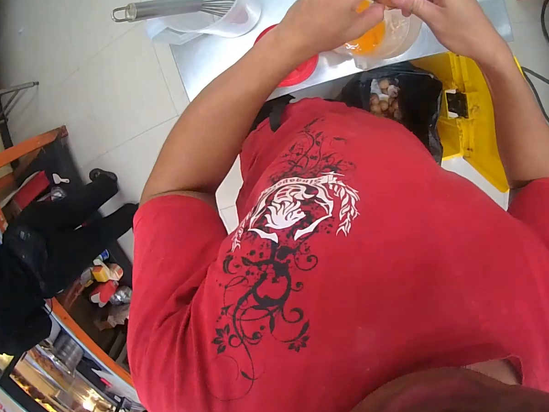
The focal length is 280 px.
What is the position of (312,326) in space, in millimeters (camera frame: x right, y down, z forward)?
(23, 78, 170)

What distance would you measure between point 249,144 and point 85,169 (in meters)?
1.649

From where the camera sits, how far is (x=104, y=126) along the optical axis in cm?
147.1

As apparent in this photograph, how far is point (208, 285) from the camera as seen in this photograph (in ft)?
0.684

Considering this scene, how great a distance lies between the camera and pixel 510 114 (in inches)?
9.57

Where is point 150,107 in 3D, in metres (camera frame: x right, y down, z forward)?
(-0.841, -0.618, 1.666)

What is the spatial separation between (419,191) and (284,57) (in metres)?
0.193

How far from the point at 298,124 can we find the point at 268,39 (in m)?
0.154

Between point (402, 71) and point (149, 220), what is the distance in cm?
79.0

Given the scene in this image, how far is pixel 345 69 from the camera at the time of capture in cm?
53.1

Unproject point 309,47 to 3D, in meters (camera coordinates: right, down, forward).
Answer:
(0.033, -0.162, 0.257)

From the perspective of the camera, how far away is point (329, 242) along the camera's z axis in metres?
0.207

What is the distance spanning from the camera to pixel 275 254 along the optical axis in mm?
207

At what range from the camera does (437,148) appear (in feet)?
2.741

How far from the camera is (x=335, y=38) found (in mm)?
249

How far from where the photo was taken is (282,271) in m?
0.197
